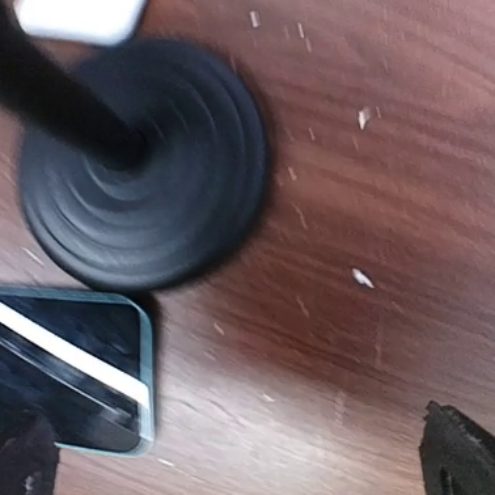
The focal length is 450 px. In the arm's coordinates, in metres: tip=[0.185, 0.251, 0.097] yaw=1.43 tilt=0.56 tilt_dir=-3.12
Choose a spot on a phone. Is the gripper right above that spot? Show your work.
Phone: at (21, 364)
Going straight down, the gripper lands at: (260, 363)
Offset right in the picture ~ -0.108 m
Offset up in the picture ~ -0.005 m
Picture right, in the arm's axes = (cos(yaw), sin(yaw)) = (cos(1.43), sin(1.43)) = (0.140, 0.990)
Picture up, in the arm's axes = (-sin(yaw), cos(yaw)) = (-0.990, 0.140)
Move = offset right * picture right + offset up * picture up = -0.108 * (0.140, 0.990) + (-0.005) * (-0.990, 0.140) = (-0.010, -0.108) m
Goal = tip + move = (0.185, 0.251) + (-0.010, -0.108) = (0.175, 0.143) m
Distance to move = sqrt((-0.010)**2 + (-0.108)**2) = 0.108 m
Lined up (within 0.02 m)? 0.108 >= 0.02, so no
